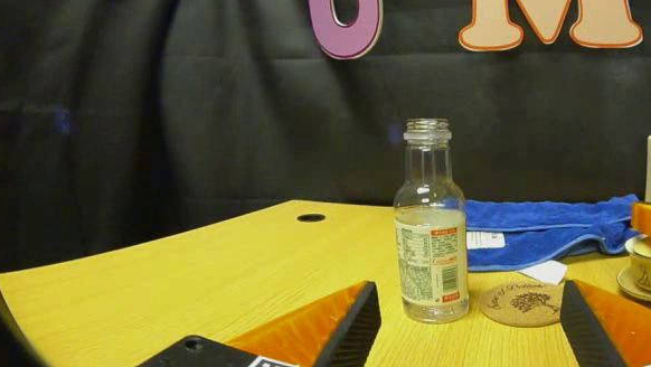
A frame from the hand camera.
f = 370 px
I want to know how far the surface at x=471, y=38 is from the camera.
Options: 8.6 centimetres | 54.4 centimetres | 15.9 centimetres | 29.4 centimetres
Answer: 54.4 centimetres
I want to know how far the surface at x=511, y=226 is from the camera.
Options: 85.7 centimetres | 356.3 centimetres | 42.0 centimetres | 174.7 centimetres
Answer: 42.0 centimetres
I want to know how far the surface at x=554, y=13 is from the camera.
Options: 29.4 centimetres | 19.0 centimetres | 45.4 centimetres | 70.2 centimetres
Answer: 45.4 centimetres
I want to know how far the surface at x=188, y=236 is from the camera.
Options: 60.0 centimetres | 42.6 centimetres | 84.4 centimetres
Answer: 60.0 centimetres
